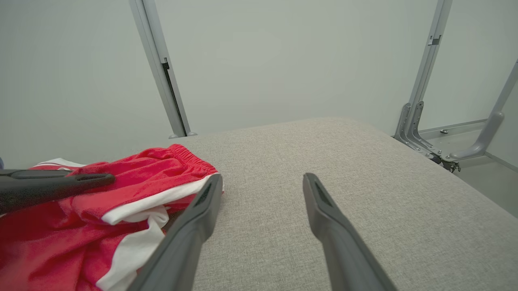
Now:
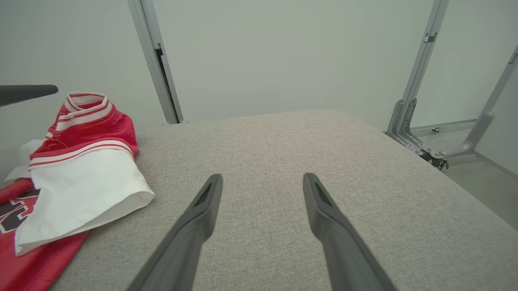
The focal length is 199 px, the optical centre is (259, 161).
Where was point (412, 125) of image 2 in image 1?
[420, 128]
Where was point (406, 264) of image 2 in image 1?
[437, 281]
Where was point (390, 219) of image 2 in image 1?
[415, 233]
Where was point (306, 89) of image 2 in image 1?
[311, 97]
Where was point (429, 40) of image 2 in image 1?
[434, 43]
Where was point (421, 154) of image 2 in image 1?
[431, 157]
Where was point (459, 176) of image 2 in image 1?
[472, 178]
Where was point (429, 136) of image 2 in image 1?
[438, 138]
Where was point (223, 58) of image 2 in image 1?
[229, 70]
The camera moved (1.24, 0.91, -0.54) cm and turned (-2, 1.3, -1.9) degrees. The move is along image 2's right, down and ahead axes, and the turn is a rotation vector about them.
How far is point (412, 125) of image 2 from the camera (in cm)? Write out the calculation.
Same point in image 1: (420, 128)
Lens distortion: small
Without the rotation = (420, 128) rotated by (2, -1.3, 1.9) degrees = (415, 127)
Shift in x = 415 - 412 = 3 px, too small to triangulate
Estimated depth ≈ 98.7 cm
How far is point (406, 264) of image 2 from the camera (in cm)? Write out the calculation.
Same point in image 1: (437, 281)
Lens distortion: too large to triangulate
Estimated depth ≈ 17.5 cm
